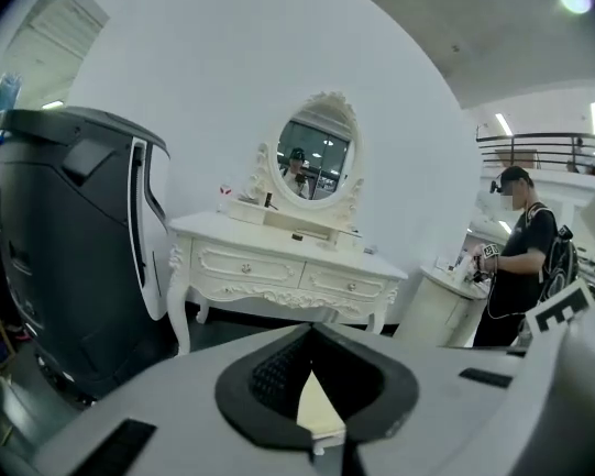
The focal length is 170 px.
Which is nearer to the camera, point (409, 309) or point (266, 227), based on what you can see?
point (266, 227)

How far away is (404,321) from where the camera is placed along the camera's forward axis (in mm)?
1102

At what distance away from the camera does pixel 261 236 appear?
2.086ft

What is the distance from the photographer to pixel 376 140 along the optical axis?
2.960ft

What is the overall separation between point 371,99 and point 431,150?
63.9 cm

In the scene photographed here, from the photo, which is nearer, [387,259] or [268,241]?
[268,241]

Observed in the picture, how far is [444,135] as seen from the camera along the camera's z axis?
3.251 ft

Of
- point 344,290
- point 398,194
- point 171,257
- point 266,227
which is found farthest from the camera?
point 398,194

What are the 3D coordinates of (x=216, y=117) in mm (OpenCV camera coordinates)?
(-419, -618, 701)

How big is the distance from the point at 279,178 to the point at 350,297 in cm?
69.2

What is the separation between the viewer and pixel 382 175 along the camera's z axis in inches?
37.86

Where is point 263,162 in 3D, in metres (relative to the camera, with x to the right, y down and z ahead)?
(-0.185, -0.408, 0.844)

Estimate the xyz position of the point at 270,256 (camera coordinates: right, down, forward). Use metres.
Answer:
(-0.094, 0.063, 0.558)

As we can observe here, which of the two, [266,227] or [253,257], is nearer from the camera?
[253,257]

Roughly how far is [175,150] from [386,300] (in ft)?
4.19

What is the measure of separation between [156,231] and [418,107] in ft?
5.96

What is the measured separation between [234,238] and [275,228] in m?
0.32

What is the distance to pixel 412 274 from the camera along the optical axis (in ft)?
3.96

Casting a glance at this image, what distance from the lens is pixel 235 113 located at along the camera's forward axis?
723 millimetres

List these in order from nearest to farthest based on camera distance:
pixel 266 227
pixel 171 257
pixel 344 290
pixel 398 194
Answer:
pixel 171 257 → pixel 344 290 → pixel 266 227 → pixel 398 194

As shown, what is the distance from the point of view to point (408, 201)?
104.4 cm

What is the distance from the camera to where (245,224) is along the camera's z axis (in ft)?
2.39

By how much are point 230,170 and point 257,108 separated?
368mm
